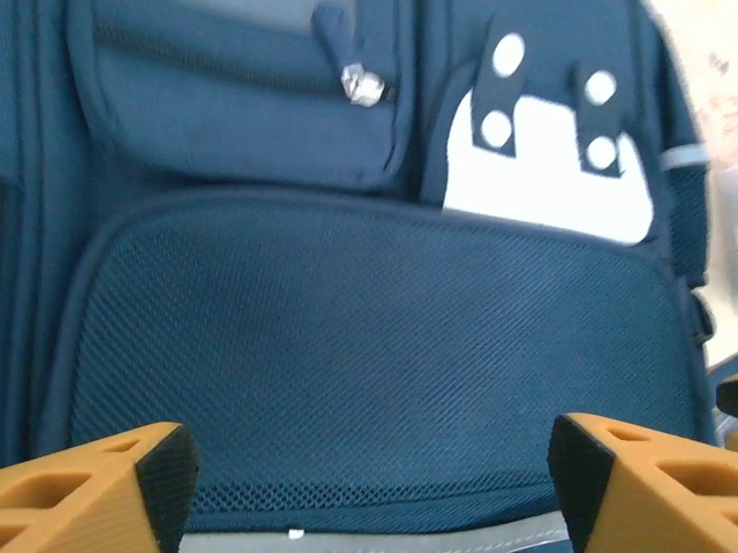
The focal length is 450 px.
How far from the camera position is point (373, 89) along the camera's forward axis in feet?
0.607

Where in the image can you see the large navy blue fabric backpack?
[369,335]

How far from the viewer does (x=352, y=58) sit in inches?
7.27

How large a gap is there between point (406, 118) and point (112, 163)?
113 millimetres

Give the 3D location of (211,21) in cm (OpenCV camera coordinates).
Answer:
(-5.6, -9.3, 16.4)

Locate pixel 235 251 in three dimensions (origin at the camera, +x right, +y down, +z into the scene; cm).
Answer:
(-4.2, -0.8, 14.5)

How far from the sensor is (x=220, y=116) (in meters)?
0.159

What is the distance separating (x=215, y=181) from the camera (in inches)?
6.16

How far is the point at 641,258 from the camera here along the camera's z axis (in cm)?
21.3

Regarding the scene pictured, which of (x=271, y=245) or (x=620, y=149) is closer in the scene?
(x=271, y=245)

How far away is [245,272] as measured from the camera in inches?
5.72

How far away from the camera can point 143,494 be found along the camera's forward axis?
7.5 cm

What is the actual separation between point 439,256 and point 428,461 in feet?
0.243

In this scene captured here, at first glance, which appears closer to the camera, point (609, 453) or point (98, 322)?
point (609, 453)

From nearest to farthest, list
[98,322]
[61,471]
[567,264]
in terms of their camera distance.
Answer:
[61,471] < [98,322] < [567,264]

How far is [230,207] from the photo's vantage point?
0.484 ft

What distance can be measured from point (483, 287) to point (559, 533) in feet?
0.317
